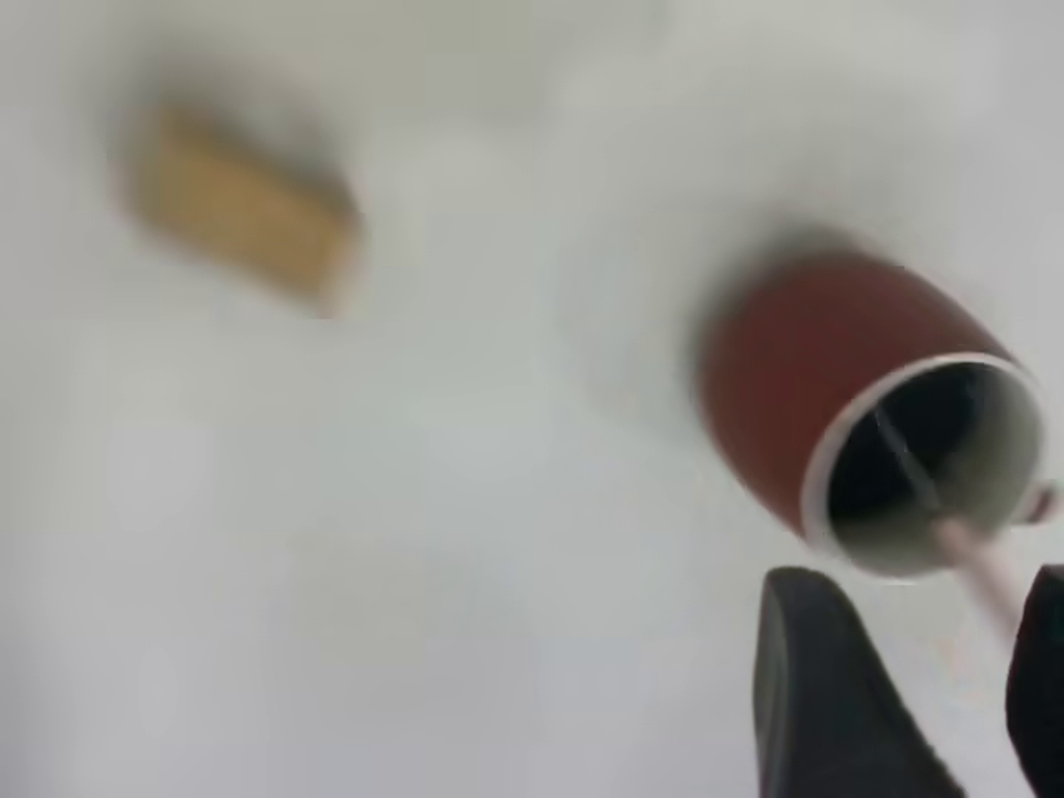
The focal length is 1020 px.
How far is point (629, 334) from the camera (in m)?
0.390
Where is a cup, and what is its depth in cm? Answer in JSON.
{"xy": [832, 391], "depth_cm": 31.5}
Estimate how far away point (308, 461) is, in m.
0.383
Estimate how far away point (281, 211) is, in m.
0.306
